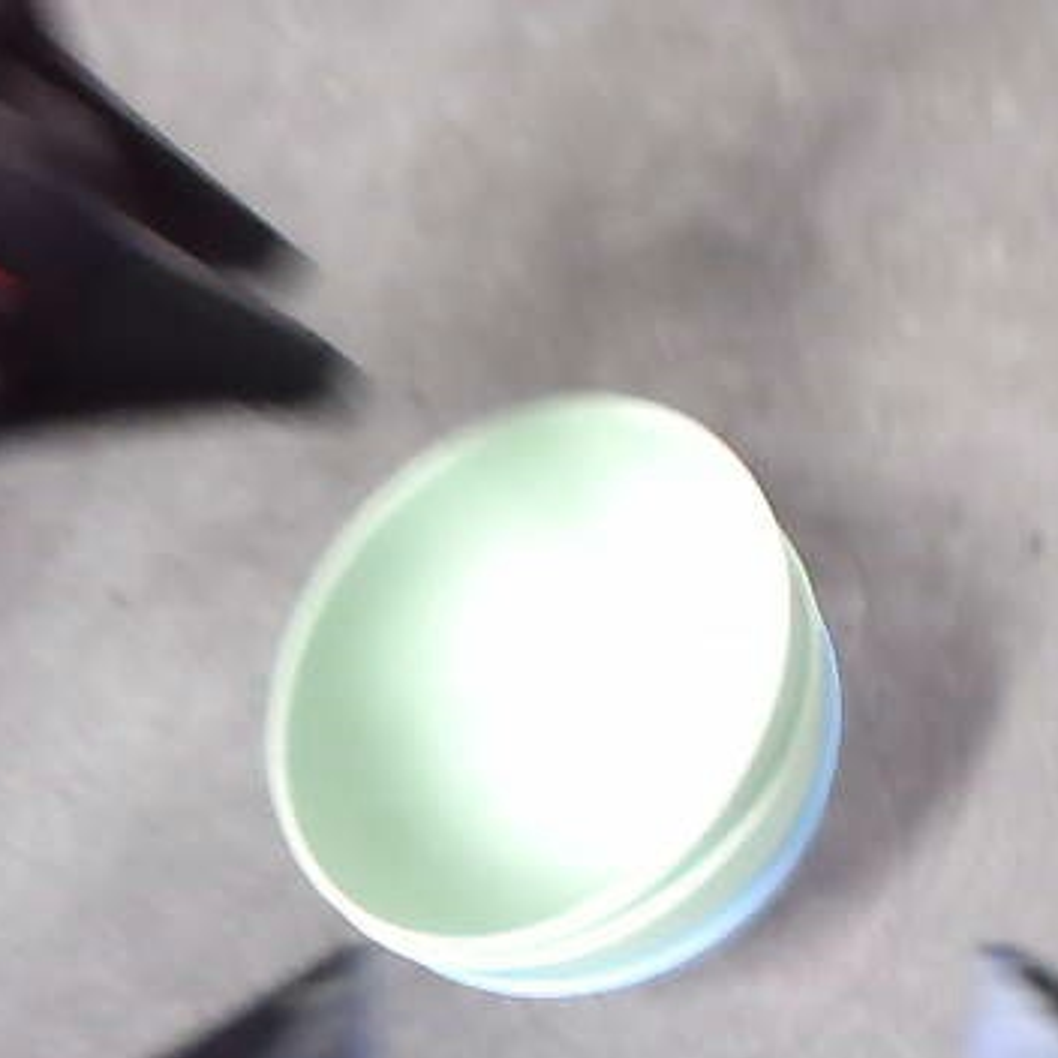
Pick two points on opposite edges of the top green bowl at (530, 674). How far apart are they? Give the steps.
Actual size ~ 12.7 cm
Edges: (319, 887), (742, 464)
Apparent size = sqrt((742 - 319)**2 + (887 - 464)**2) = 598 px
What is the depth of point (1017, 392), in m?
0.402
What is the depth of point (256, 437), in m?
0.472
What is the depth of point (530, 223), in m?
0.480
